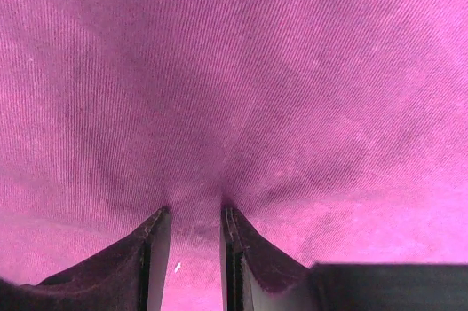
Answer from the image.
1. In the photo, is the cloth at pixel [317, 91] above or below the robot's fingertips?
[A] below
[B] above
[B]
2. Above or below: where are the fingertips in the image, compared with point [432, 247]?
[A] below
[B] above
[B]
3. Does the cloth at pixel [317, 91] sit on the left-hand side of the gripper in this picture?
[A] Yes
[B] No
[B]
